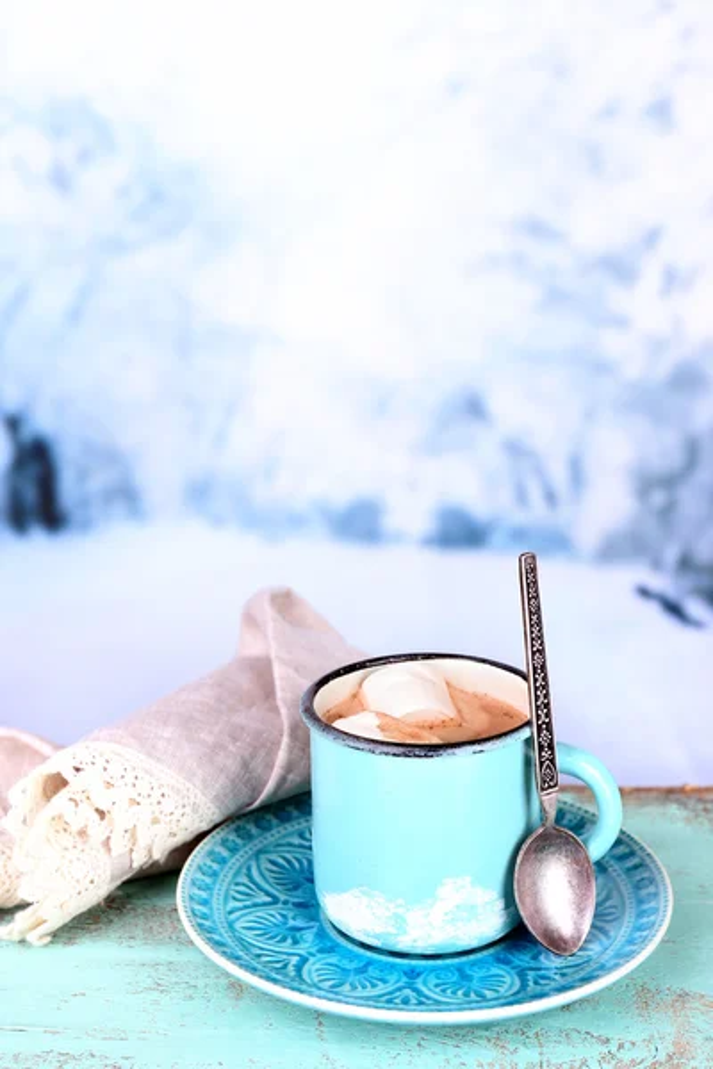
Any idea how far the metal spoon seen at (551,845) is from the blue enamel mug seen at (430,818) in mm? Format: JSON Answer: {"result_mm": 47}
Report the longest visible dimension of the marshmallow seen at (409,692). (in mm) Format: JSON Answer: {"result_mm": 33}
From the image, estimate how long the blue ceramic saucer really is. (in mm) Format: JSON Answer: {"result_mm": 163}
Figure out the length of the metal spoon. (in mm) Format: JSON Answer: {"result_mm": 138}
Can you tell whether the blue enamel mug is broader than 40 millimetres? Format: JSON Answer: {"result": true}
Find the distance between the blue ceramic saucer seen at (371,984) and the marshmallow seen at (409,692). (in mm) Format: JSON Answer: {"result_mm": 109}
